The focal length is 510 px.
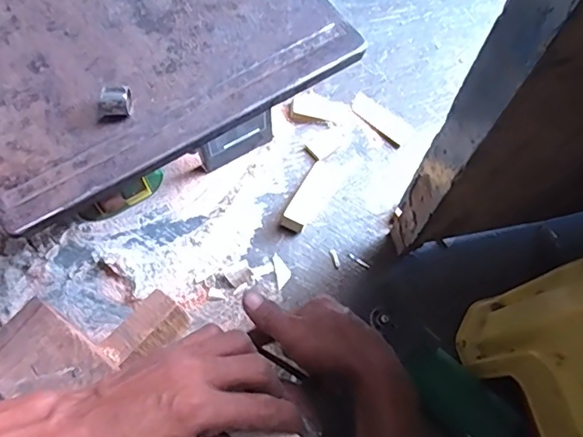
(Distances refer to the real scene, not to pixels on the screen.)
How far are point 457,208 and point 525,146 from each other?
4.01 inches

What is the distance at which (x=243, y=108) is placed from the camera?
0.419 m

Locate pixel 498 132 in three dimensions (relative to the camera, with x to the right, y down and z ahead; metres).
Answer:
(0.154, -0.064, 0.376)

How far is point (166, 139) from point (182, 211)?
0.246 metres

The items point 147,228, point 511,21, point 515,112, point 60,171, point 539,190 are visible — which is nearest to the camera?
point 511,21

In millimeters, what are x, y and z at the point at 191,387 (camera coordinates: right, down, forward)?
(-61, 103, 307)

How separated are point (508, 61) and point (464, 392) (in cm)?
32.6

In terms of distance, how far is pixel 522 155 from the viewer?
416 mm

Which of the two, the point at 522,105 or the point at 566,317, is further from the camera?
the point at 566,317

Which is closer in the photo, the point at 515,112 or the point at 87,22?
the point at 515,112

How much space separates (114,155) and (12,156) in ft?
0.258

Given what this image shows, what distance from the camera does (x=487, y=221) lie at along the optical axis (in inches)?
21.46

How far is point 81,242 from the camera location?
62.3 cm

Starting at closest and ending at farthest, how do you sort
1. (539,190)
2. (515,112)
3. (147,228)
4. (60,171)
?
1. (515,112)
2. (60,171)
3. (539,190)
4. (147,228)

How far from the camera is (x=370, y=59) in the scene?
73.6 cm

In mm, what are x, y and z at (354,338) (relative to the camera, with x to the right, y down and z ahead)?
(47, 91, 381)

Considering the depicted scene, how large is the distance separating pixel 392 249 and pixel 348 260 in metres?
0.057

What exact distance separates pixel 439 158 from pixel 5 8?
416 millimetres

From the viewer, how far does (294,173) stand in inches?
26.14

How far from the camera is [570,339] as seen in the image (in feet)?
1.315

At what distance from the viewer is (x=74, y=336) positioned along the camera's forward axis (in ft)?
1.545

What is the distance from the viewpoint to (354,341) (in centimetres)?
37.9

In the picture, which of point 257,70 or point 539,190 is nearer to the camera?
point 257,70
